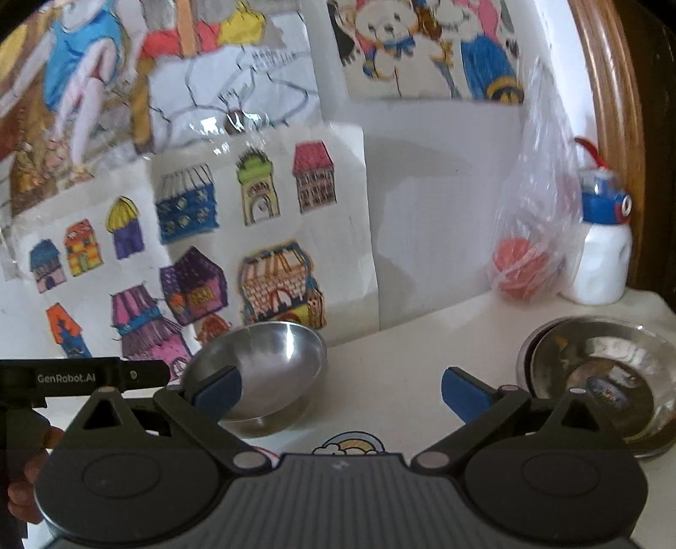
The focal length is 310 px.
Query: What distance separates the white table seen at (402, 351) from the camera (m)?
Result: about 0.313 meters
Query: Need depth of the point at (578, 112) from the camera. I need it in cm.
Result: about 29.5 centimeters
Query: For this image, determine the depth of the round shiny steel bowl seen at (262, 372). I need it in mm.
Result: about 279 millimeters
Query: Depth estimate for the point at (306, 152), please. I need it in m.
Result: about 0.259 meters
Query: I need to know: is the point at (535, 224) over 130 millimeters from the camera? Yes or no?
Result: yes
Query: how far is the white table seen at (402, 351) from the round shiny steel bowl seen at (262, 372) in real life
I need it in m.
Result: about 0.139 meters
